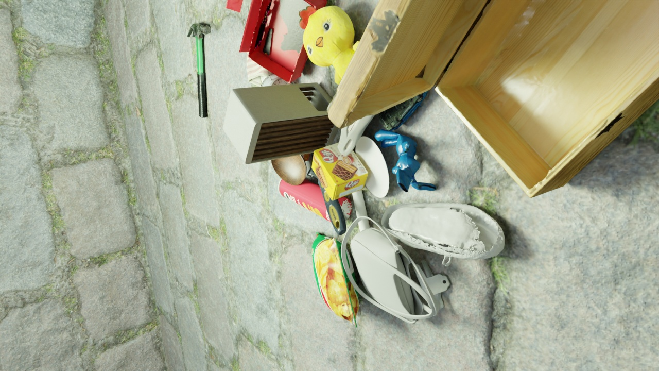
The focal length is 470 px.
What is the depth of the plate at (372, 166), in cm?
99.3
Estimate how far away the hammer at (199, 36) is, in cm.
163.1
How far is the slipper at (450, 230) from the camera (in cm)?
85.5
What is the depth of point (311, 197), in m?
1.14
